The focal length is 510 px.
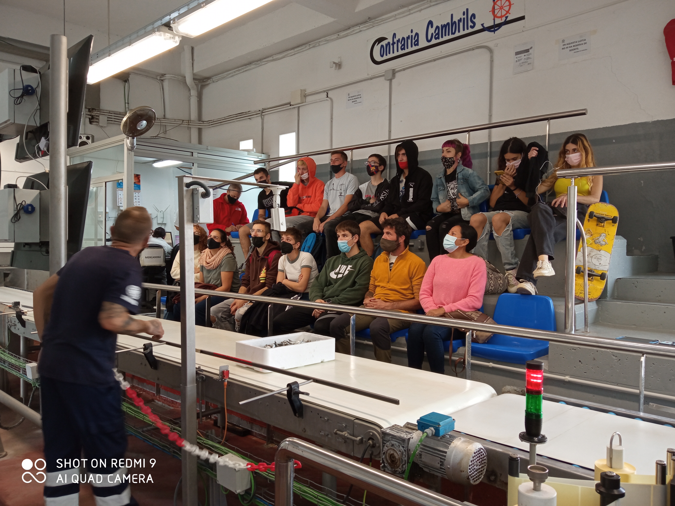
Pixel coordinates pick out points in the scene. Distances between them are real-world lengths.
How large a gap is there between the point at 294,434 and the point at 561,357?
1475 mm

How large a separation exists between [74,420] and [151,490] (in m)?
1.13

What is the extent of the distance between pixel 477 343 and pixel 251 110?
6558mm

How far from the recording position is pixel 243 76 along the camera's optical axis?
28.4ft

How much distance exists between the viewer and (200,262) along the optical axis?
5.48 metres

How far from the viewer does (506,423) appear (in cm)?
156

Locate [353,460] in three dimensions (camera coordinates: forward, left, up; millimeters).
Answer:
(1144, -37, -468)

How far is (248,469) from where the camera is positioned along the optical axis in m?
1.69

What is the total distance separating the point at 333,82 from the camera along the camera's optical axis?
23.4ft

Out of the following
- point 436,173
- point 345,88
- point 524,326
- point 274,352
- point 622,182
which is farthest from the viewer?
point 345,88

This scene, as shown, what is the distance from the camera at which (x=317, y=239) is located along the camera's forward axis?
5.28 meters

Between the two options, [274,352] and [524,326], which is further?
[524,326]

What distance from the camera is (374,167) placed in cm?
541

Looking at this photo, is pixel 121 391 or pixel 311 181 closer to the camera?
pixel 121 391

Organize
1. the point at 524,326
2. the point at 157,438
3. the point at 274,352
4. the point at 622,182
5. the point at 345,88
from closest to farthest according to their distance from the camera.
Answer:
the point at 274,352 < the point at 157,438 < the point at 524,326 < the point at 622,182 < the point at 345,88

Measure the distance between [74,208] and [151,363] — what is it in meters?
0.82

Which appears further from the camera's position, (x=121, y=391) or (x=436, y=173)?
(x=436, y=173)

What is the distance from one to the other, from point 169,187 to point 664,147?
7578mm

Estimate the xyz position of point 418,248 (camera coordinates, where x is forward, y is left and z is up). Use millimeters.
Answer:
(4621, -738, 45)

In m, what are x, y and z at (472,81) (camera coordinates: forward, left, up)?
(5.58, -1.49, 1.89)

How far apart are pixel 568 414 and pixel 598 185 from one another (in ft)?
7.82

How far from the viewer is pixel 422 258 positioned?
4.53 metres

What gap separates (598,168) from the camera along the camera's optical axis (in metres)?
2.57
